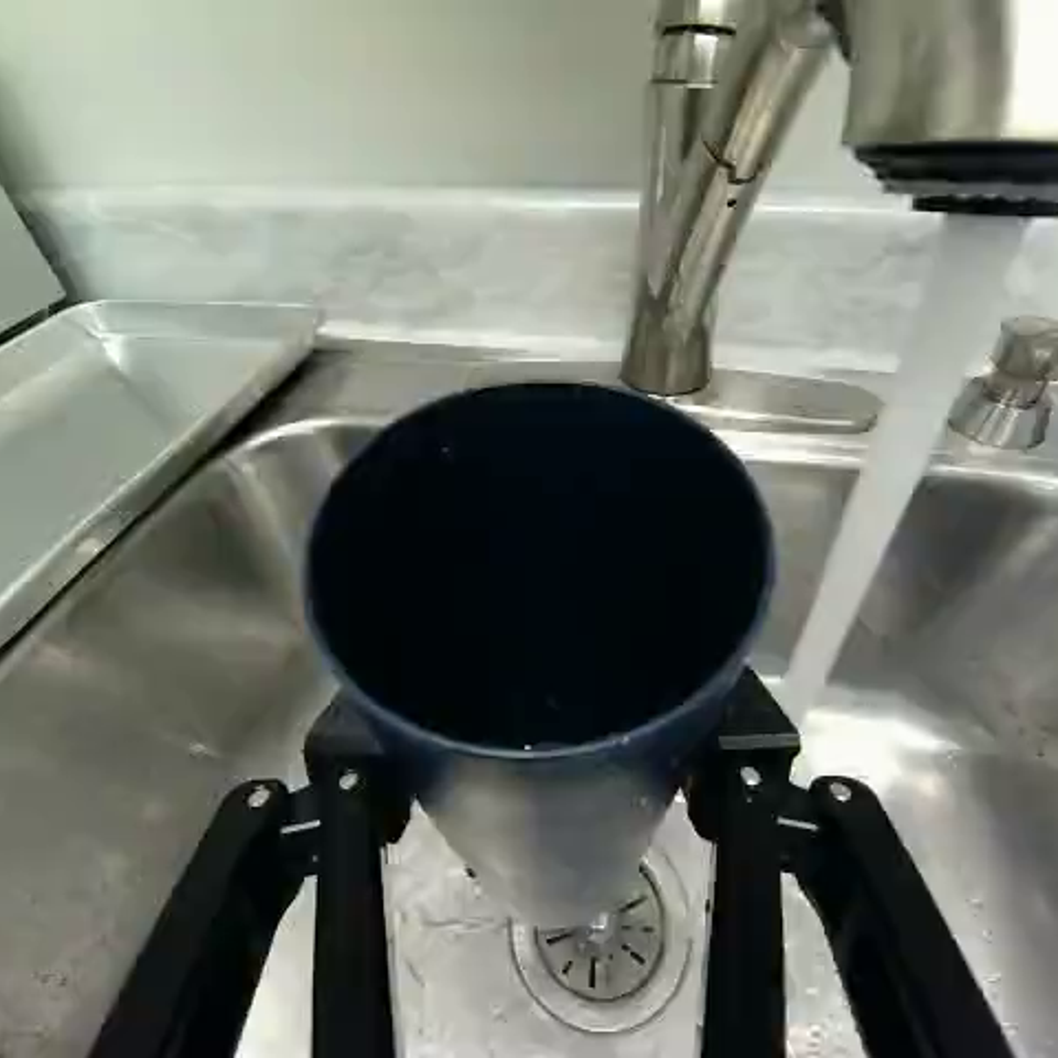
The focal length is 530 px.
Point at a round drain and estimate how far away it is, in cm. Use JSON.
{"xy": [605, 975], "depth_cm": 31.5}
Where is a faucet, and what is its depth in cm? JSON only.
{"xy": [1021, 109], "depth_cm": 7.0}
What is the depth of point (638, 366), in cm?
31.1
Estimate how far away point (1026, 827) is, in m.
0.314
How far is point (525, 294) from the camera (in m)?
0.387
